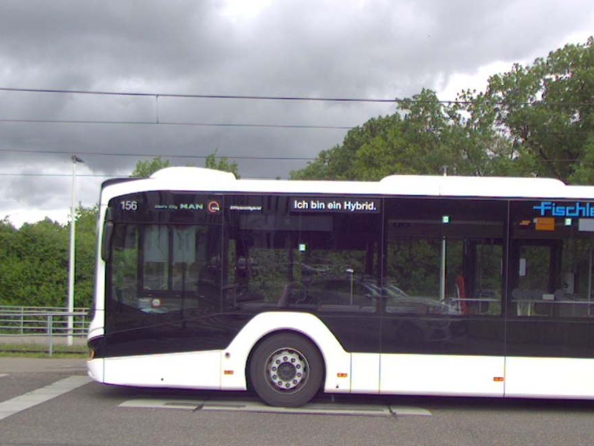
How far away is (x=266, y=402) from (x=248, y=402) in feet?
0.74

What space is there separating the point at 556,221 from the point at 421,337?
233 cm

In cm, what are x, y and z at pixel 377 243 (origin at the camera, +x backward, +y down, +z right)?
(-860, 26, 103)

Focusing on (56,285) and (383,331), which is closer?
(383,331)

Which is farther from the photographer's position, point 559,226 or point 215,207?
point 559,226

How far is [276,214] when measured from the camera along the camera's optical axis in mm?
8794

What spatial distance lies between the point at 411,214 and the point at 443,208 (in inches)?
15.9

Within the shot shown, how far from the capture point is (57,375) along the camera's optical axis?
10.8 metres

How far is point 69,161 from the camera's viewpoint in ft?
62.3

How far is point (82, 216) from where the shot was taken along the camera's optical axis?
170ft

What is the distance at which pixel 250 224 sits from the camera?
8.69 m

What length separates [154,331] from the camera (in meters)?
8.68

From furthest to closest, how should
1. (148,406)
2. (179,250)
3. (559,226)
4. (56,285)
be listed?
(56,285), (559,226), (179,250), (148,406)

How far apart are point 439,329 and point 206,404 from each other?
3164 millimetres

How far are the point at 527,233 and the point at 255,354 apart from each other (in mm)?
4170

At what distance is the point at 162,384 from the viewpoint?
344 inches

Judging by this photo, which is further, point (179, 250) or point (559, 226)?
point (559, 226)

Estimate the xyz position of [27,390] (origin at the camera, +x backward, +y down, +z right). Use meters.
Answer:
(-9.27, 2.25, -3.77)

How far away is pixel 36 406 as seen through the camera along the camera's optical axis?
8.04 metres

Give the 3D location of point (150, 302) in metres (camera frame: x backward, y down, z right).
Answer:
(-8.81, 1.01, -1.92)

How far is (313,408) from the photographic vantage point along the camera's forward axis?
844 cm

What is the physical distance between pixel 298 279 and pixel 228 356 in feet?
7.33

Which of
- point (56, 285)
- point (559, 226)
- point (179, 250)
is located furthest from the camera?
point (56, 285)
